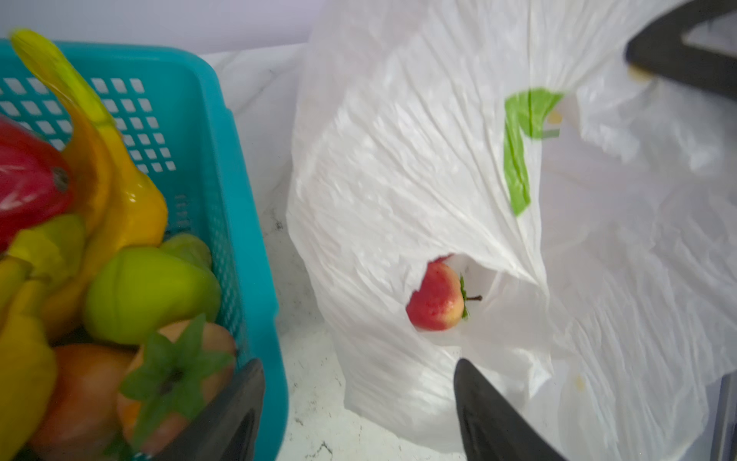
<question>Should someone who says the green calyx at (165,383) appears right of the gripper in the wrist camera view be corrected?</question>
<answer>Yes.</answer>
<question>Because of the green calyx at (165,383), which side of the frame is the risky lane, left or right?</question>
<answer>Left.</answer>
